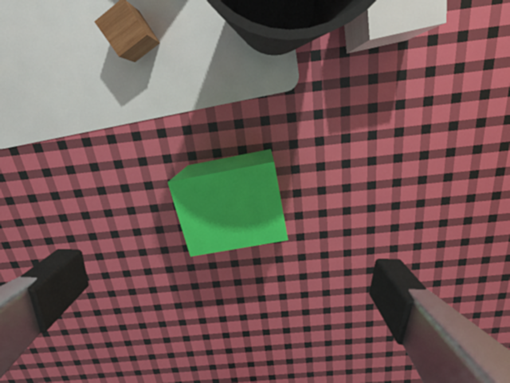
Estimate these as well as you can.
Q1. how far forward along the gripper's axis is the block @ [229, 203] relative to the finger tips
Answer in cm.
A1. Approx. 7.0 centimeters

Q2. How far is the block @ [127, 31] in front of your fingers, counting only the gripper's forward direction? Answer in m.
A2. Approx. 0.096 meters

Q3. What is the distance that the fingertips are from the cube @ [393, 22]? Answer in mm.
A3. Approx. 153 millimeters

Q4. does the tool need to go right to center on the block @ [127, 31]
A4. Nope

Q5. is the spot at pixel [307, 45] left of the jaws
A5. Nope

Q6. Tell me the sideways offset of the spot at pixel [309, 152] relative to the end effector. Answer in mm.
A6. Right by 50 millimeters

